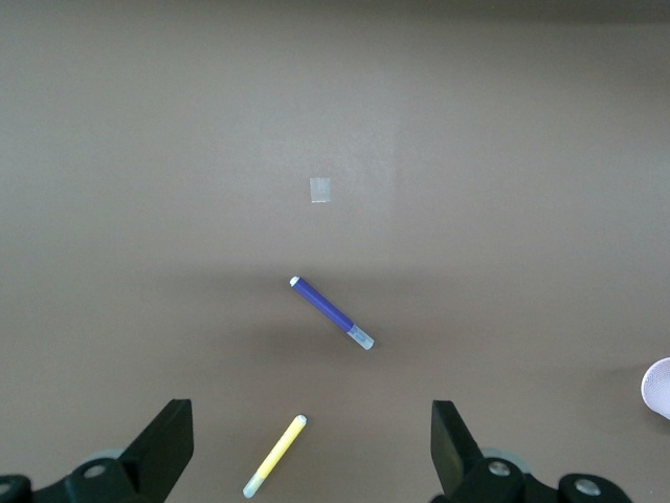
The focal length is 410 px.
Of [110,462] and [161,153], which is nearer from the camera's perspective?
[110,462]

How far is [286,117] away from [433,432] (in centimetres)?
42.7

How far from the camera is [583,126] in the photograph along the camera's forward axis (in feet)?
1.653

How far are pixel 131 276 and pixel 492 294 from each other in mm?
461

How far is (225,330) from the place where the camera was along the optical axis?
519mm

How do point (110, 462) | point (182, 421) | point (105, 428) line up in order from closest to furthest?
point (110, 462) < point (182, 421) < point (105, 428)

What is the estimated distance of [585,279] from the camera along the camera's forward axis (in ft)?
1.730

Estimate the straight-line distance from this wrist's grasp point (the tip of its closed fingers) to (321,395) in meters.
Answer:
0.388

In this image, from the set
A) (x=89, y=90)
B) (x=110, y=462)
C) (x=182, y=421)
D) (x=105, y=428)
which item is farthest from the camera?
(x=105, y=428)

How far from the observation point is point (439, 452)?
0.137 metres

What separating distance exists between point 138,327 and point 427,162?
420 millimetres

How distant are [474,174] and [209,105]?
0.335 metres

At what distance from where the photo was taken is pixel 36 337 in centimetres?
51.1

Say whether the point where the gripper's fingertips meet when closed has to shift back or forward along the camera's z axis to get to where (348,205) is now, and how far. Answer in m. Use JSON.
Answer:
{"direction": "forward", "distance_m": 0.342}

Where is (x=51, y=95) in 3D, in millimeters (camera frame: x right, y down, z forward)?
(-341, -190, 478)

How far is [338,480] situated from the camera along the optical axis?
54.8cm

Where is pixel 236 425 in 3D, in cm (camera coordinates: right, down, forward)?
(-13.5, 22.4, 53.4)

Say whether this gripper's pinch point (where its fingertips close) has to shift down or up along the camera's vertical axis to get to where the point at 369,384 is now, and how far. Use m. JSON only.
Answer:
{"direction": "down", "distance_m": 0.106}

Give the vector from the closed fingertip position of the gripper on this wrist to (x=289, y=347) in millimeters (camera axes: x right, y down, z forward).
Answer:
(-53, 56, 360)

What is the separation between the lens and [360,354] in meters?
0.529

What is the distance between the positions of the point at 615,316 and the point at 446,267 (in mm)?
239

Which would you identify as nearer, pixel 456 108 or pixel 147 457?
pixel 147 457

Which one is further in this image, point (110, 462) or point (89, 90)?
point (89, 90)

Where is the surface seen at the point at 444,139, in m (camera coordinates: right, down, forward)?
(0.131, -0.143, 0.501)

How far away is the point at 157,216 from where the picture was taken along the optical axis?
499mm

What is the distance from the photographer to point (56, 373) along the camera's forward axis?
0.517 metres

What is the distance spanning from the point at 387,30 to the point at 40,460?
2.313 ft
